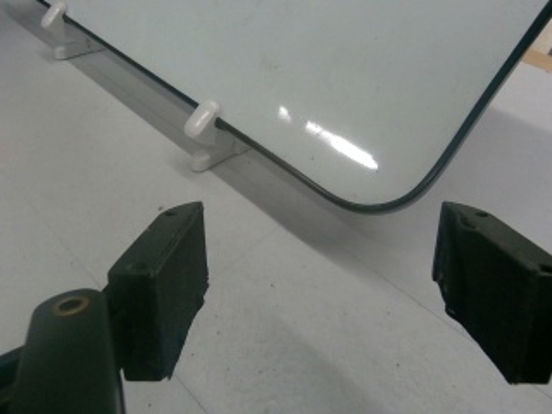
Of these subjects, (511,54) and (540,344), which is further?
(511,54)

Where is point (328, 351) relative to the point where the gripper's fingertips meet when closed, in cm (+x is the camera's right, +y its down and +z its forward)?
(0.9, 4.9, 3.6)

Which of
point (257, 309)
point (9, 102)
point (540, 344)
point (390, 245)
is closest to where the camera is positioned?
point (540, 344)

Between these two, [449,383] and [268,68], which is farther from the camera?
[268,68]

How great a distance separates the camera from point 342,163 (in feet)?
0.545

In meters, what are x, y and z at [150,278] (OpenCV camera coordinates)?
(-0.023, 0.013, 0.068)

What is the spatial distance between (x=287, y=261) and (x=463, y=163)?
138mm

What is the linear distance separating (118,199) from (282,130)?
92 mm

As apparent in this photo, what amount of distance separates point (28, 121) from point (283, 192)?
0.167 meters

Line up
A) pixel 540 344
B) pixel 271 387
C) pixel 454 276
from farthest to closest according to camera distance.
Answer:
pixel 271 387 → pixel 454 276 → pixel 540 344

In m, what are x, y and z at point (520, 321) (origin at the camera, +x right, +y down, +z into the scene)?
(0.047, 0.022, 0.070)

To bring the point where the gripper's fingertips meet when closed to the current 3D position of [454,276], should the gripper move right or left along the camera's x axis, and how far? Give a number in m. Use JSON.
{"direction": "right", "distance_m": 0.031}

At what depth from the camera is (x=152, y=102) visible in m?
0.257

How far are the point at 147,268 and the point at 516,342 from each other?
72 mm

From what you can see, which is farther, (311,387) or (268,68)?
(268,68)

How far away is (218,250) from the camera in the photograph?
0.178 metres

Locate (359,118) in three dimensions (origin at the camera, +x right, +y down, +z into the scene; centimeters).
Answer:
(3.7, -4.0, 16.6)

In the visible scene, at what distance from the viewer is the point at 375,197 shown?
0.517 feet

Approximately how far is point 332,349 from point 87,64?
0.269m

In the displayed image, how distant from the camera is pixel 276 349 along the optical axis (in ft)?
0.485

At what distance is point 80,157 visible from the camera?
0.216 meters

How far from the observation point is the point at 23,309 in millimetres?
154

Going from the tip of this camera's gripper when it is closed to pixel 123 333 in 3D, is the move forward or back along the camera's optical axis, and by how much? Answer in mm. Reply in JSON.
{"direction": "back", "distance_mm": 41}

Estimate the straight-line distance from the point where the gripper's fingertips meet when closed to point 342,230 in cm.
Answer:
8.1

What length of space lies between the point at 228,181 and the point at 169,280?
0.136m

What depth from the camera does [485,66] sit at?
14.8 cm

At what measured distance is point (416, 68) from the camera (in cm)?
15.9
